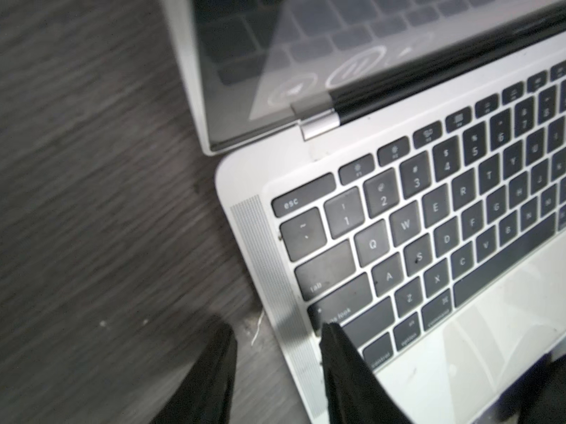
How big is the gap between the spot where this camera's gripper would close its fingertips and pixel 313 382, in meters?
0.032

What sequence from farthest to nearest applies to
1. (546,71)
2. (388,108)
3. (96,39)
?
(546,71) > (388,108) > (96,39)

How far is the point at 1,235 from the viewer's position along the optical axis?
61 millimetres

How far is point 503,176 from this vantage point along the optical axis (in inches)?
5.16

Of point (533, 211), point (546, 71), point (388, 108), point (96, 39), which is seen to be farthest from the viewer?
point (533, 211)

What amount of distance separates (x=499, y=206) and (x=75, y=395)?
0.670ft

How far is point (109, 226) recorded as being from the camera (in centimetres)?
7.0

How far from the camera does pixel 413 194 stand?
108 mm

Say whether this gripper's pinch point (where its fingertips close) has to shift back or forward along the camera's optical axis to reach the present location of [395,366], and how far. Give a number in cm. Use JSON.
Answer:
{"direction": "forward", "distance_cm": 3.3}

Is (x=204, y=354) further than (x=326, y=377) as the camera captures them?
No

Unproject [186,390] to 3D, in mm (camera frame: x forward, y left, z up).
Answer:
(65, 26, -45)

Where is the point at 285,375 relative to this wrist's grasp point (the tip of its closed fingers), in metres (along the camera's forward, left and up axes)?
(0.009, -0.004, -0.020)

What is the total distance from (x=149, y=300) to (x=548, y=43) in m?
0.213

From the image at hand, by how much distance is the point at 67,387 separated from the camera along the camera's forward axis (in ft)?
0.247

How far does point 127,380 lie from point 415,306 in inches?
5.10

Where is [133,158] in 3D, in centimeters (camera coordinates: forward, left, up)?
(6.8, 4.5, 1.5)

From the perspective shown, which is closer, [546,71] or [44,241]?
[44,241]

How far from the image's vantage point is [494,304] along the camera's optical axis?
0.154m

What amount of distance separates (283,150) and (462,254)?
0.382 feet

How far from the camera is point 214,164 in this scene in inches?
3.05

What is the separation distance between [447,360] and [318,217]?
12.8cm

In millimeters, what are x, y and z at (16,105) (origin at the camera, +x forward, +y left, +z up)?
(57, 68, 25)

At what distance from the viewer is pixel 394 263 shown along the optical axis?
0.113 metres

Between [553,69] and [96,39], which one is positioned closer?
[96,39]

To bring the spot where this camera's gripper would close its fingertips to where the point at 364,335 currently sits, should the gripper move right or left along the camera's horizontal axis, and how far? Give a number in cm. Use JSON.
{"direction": "right", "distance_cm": 4.2}

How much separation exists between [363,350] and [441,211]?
0.073m

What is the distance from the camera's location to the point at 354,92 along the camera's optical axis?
0.088 m
